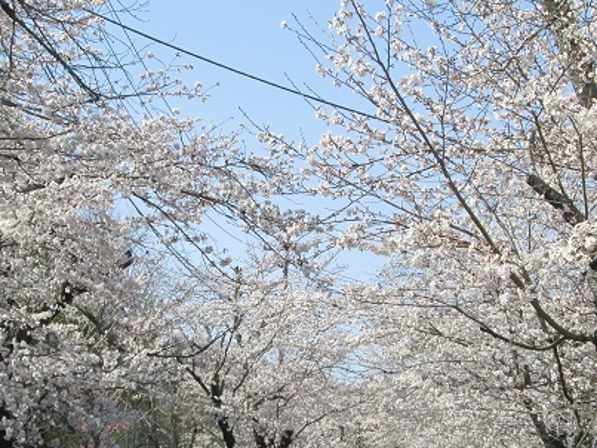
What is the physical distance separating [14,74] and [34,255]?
8427 mm

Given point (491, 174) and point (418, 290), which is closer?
point (491, 174)

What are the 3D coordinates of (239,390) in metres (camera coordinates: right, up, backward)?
(-1.60, -4.51, -31.00)

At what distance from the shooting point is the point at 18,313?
18.9m

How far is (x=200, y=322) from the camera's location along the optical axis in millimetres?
29552

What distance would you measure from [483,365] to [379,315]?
153 inches

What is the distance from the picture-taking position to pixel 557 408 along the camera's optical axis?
2081 centimetres

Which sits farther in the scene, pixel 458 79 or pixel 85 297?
pixel 85 297

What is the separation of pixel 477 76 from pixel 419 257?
2.02 metres

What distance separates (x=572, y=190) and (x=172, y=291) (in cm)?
1970

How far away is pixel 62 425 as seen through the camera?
24.5m

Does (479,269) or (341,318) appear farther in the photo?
(341,318)

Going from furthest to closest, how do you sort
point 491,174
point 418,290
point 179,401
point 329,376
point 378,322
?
point 329,376, point 179,401, point 378,322, point 418,290, point 491,174

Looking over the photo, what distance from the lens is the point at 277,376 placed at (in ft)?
105

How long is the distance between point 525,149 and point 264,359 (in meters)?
22.0

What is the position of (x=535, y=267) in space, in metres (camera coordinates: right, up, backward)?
(2.26, -0.42, -11.06)

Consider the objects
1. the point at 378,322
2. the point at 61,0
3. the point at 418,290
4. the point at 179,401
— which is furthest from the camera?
the point at 179,401

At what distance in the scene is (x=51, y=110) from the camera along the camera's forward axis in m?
10.8

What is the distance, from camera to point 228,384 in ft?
101

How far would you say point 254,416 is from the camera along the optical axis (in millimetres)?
30870

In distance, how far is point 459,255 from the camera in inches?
484

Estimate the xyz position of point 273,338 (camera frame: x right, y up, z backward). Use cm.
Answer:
(-67, -304, -3046)

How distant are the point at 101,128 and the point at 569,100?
4498mm
